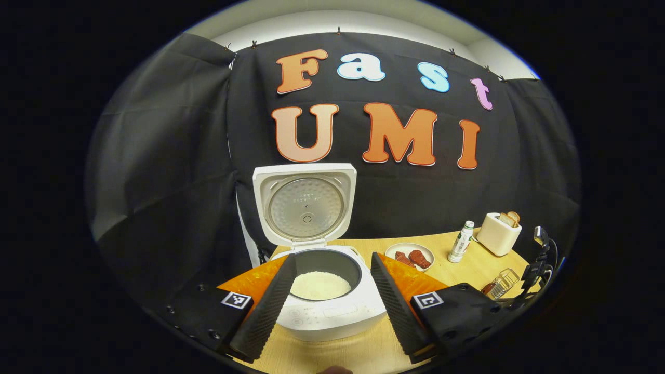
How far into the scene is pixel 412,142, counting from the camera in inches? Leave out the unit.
25.1
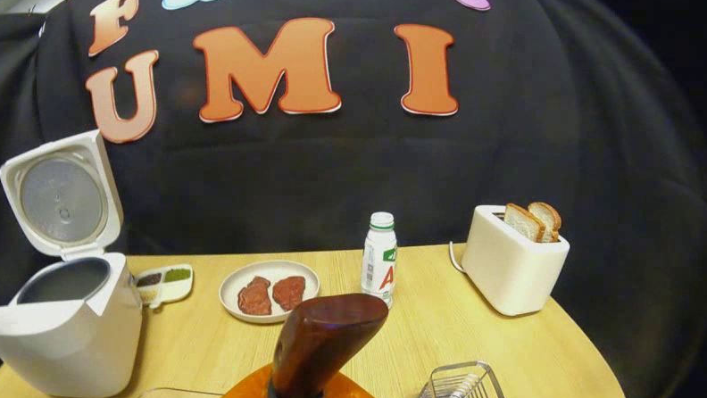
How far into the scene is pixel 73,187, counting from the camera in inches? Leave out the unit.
12.1
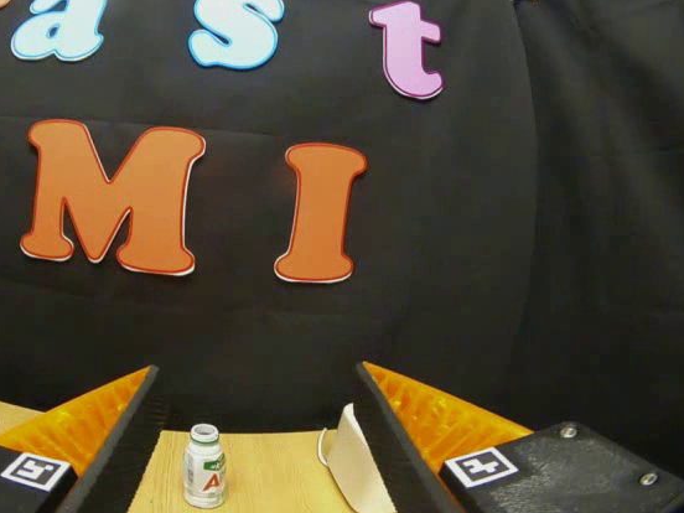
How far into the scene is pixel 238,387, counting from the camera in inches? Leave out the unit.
30.1
